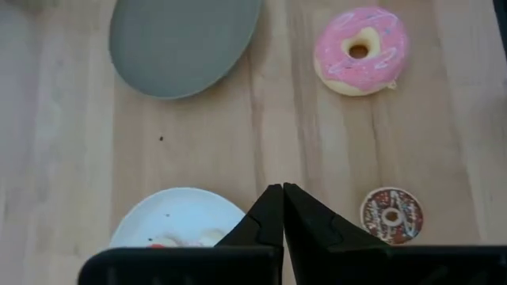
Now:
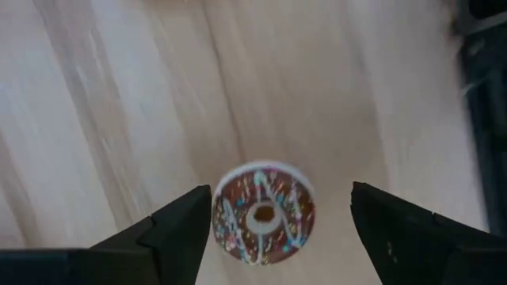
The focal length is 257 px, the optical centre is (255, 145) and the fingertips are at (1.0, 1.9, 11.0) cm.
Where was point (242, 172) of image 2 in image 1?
[384, 189]
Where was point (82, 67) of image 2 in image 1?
[306, 128]
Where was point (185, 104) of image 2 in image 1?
[353, 152]
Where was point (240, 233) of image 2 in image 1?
[379, 220]
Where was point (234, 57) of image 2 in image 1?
[383, 133]
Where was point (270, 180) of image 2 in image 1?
[400, 195]
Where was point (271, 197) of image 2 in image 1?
[399, 205]
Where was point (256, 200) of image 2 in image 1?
[390, 205]
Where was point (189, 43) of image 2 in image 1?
[360, 124]
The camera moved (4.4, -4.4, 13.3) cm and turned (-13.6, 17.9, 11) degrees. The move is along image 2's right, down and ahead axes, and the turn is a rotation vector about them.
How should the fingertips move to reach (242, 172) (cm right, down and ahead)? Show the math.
Same point in image 1: (384, 189)
Lens distortion: small
Without the rotation = (384, 189) rotated by (13.6, -17.9, -11) degrees = (294, 111)
Shift in y = 111 − 172 = -61 px
Pixels from centre = 111 − 145 = -34 px
Depth = (focal length × move down − pixels from centre × move ahead) / shift = (257 × (-4.4) − (-34) × 13.3) / (-61) = (-1130.8 − (-452.2)) / (-61) = -678.6 / (-61) = 11.1 cm
Right of the camera = (x − centre x) × depth / focal length = (242 − 255) × 11.1 / 257 = -0.6 cm
Down from the camera = (y − centre y) × depth / focal length = (172 − 145) × 11.1 / 257 = 1.2 cm
From the fingertips = (right, down, depth) − fingertips = (-0.6, 1.2, 11.1) − (1.0, 1.9, 11.0) = (-1.6, -0.7, 0.1) cm
Between the fingers? yes
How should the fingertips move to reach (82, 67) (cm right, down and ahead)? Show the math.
Same point in image 1: (306, 128)
Lens distortion: small
Without the rotation = (306, 128) rotated by (13.6, -17.9, -11) degrees = (215, 63)
Shift in x = 215 − 82 = 133 px
Pixels from centre = 215 − 255 = -40 px
Depth = (focal length × move right − pixels from centre × move ahead) / shift = (257 × 4.4 − (-40) × 13.3) / 133 = (1130.8 − (-532)) / 133 = 1662.8 / 133 = 12.5 cm
Right of the camera = (x − centre x) × depth / focal length = (82 − 255) × 12.5 / 257 = -8.4 cm
Down from the camera = (y − centre y) × depth / focal length = (67 − 145) × 12.5 / 257 = -3.8 cm
From the fingertips = (right, down, depth) − fingertips = (-8.4, -3.8, 12.5) − (1.0, 1.9, 11.0) = (-9.4, -5.7, 1.5) cm
Between the fingers? no
